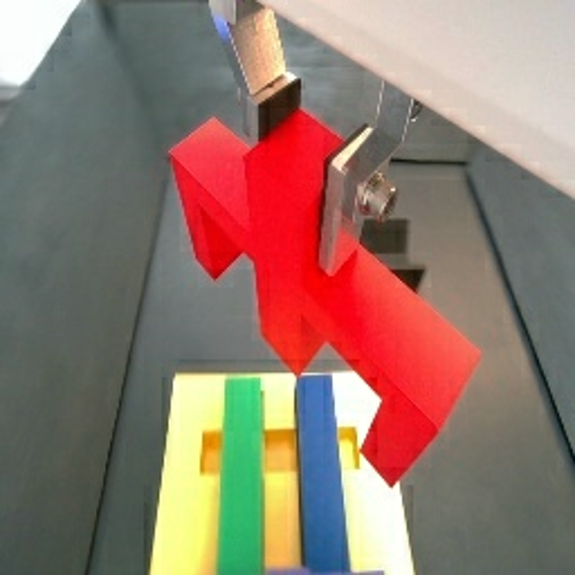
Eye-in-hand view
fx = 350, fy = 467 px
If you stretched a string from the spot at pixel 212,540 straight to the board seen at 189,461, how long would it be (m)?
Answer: It's about 0.059 metres.
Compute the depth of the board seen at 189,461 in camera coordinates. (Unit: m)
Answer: Maybe 0.346 metres.
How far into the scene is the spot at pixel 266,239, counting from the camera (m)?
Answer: Around 0.156 metres.
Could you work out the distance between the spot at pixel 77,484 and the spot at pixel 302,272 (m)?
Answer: Looks like 0.341 metres.
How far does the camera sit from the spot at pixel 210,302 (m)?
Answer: Its depth is about 0.500 metres.
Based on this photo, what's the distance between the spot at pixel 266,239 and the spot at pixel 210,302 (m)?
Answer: Looks like 0.358 metres.
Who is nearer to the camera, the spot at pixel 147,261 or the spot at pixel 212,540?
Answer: The spot at pixel 212,540, it seems.
